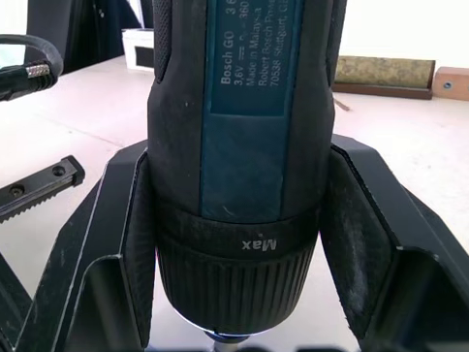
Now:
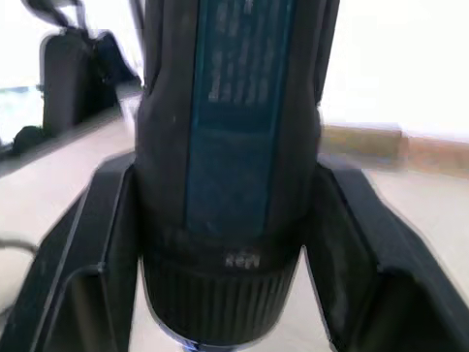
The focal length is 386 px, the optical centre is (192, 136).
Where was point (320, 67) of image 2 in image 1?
on the gripper
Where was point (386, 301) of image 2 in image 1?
on the gripper
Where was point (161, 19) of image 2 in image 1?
on the gripper
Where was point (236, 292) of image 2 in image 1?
on the gripper
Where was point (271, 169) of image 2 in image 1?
on the gripper
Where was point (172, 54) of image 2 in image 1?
on the gripper
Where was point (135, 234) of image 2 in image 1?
on the gripper
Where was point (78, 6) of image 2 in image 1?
out of view
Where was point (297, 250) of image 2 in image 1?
on the gripper
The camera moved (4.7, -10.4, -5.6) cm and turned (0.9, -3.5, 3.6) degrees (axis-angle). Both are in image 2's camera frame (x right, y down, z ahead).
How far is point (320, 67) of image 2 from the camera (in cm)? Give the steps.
Same point in image 1: it moves with the camera, so can't triangulate
Depth by eye ≈ 6.6 cm
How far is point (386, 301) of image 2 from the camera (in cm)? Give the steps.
Same point in image 1: it moves with the camera, so can't triangulate
Depth by eye ≈ 6.0 cm
